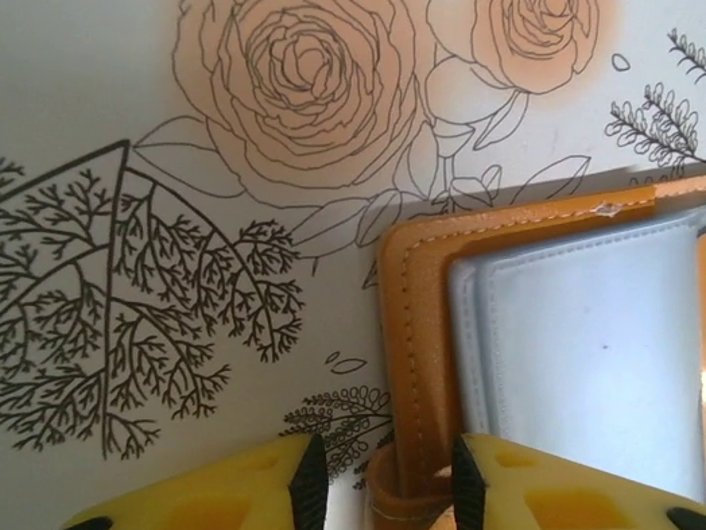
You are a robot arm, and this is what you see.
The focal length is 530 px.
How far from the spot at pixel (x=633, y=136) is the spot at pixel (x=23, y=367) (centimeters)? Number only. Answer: 11.3
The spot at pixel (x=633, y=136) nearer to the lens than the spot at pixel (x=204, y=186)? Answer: No
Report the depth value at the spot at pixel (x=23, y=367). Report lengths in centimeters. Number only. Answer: 7.6
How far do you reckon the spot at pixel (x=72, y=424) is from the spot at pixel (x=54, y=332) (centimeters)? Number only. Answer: 1.5
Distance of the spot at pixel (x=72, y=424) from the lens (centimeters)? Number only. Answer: 8.0
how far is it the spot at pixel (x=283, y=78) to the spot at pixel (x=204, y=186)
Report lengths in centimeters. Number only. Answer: 2.0
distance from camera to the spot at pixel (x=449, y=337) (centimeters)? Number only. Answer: 9.3
